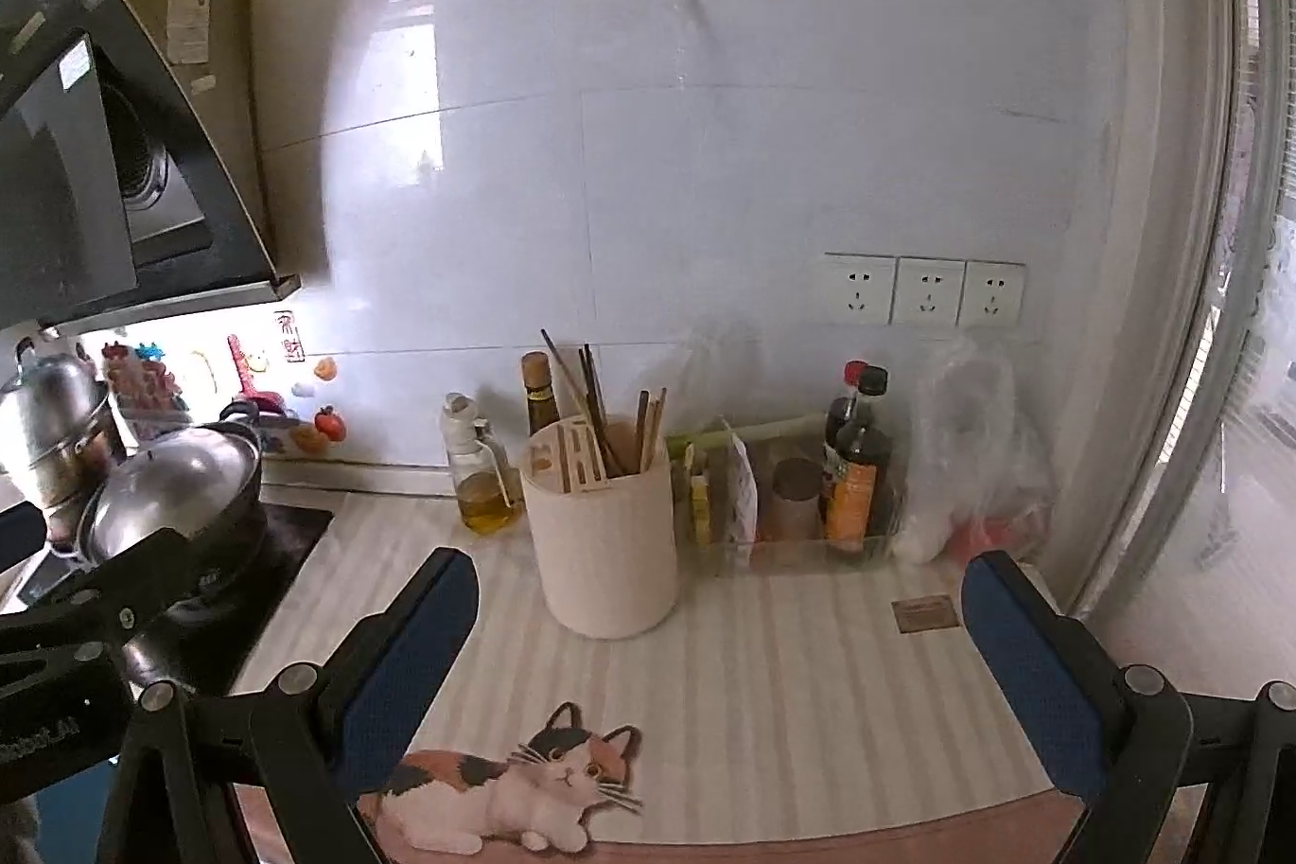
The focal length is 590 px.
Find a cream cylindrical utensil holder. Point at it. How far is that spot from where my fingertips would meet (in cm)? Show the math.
Where the fingertips would meet: pixel (727, 548), depth ≈ 12.9 cm
Cream cylindrical utensil holder: pixel (604, 548), depth ≈ 51.9 cm
Ahead = object depth − fingertip depth = 51.9 − 12.9 = 39.0 cm
Right of the fingertips ≈ -10.9 cm
Down from the fingertips ≈ 11.2 cm
Total distance = √(ahead² + right² + down²) = √(39.0² + (-10.9)² + 11.2²) = 42.0 cm
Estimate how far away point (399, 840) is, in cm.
33.9
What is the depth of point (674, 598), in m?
0.614
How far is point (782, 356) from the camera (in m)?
0.697
